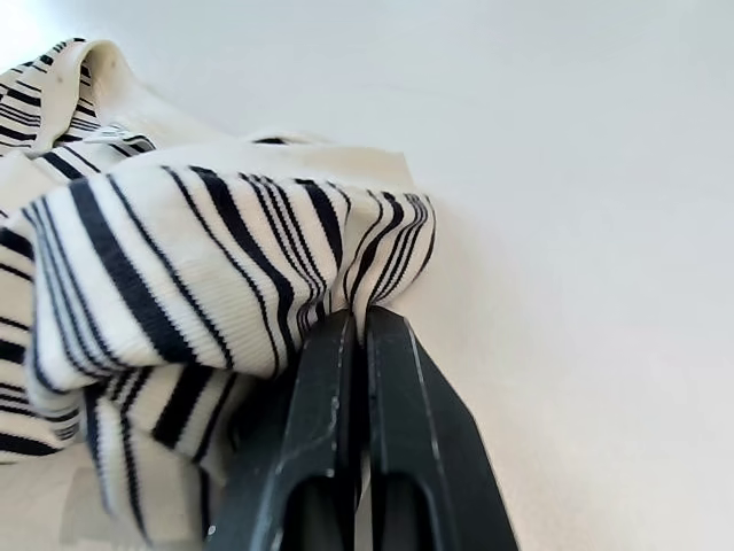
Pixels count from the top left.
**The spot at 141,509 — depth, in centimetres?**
roughly 6.3 centimetres

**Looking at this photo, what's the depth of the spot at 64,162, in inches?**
roughly 5.1 inches

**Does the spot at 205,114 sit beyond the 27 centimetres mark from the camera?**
no

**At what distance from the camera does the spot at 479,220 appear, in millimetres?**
roughly 118 millimetres

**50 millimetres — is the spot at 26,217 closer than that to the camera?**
no

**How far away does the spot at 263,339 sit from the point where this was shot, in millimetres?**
roughly 67 millimetres

